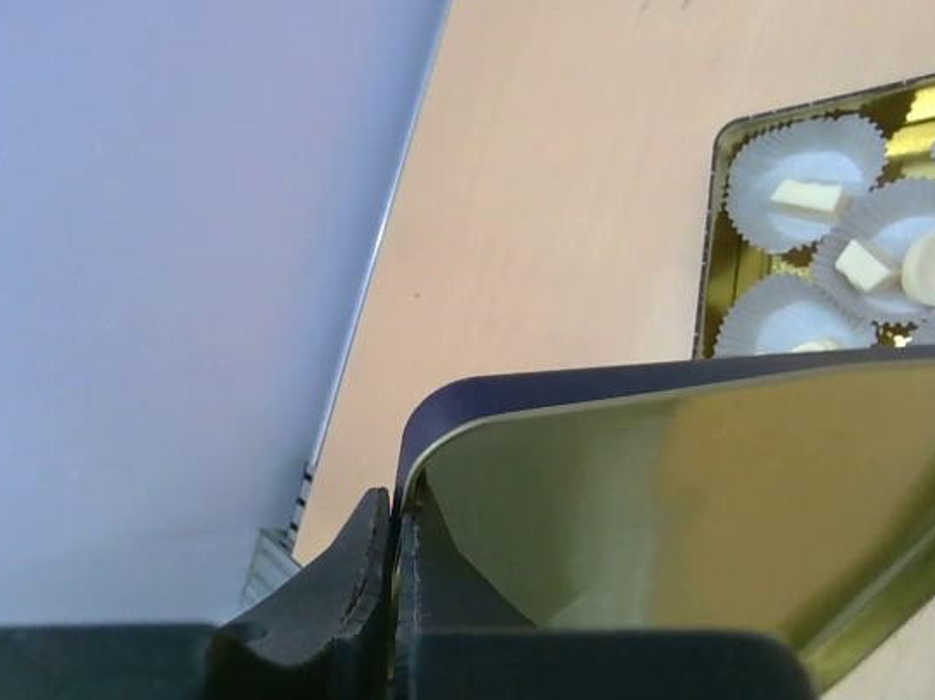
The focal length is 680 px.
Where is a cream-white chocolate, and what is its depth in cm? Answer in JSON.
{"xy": [868, 268], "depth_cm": 33.7}
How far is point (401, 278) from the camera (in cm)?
63.6
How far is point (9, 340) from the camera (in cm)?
52.8
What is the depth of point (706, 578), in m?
0.22
